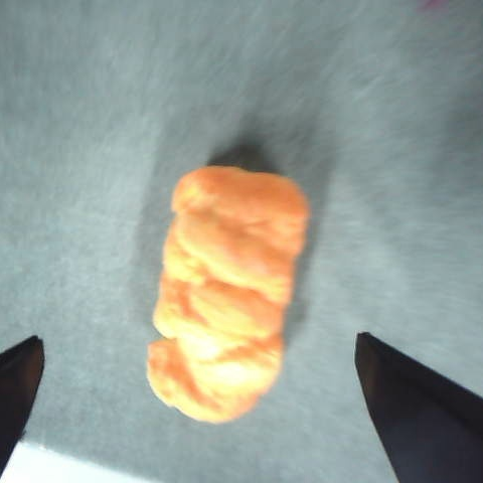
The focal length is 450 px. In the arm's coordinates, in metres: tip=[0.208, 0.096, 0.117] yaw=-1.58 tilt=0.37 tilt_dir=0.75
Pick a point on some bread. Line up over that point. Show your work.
Bread: pixel (226, 292)
Spot straight below the gripper: (241, 297)
Offset right in the image ~ -0.006 m
Offset up in the image ~ 0.002 m
Image right, in the arm's axes = (cos(yaw), sin(yaw)) = (cos(-1.58), sin(-1.58)) = (-0.009, -1.000)
Image up, in the arm's axes = (-sin(yaw), cos(yaw)) = (1.000, -0.009)
Move = offset right * image right + offset up * image up = -0.006 * (-0.009, -1.000) + 0.002 * (1.000, -0.009) = (0.002, 0.006) m
Target = tip + move = (0.208, 0.096) + (0.002, 0.006) = (0.210, 0.102) m
Length of the move = sqrt(0.002**2 + 0.006**2) = 0.006 m
Lined up already (within 0.02 m)? 0.006 < 0.02, so yes
